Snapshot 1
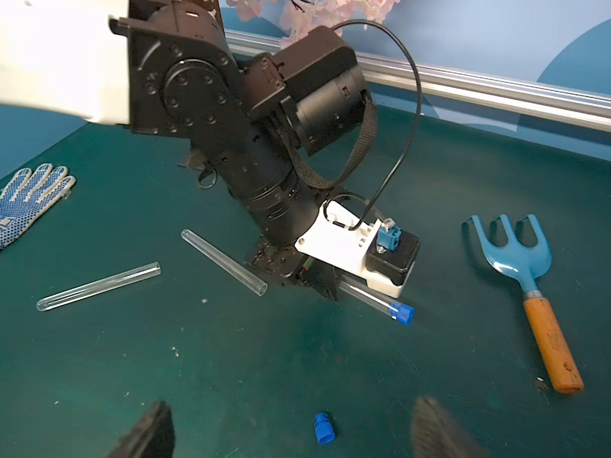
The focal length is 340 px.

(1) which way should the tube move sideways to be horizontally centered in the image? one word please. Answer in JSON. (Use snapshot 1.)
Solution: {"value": "right"}
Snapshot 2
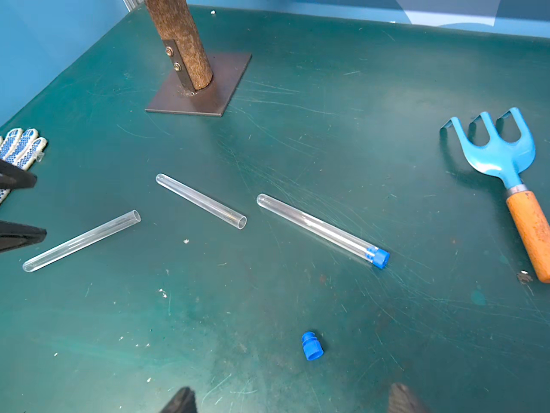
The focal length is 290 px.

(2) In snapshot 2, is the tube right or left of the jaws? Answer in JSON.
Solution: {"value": "left"}
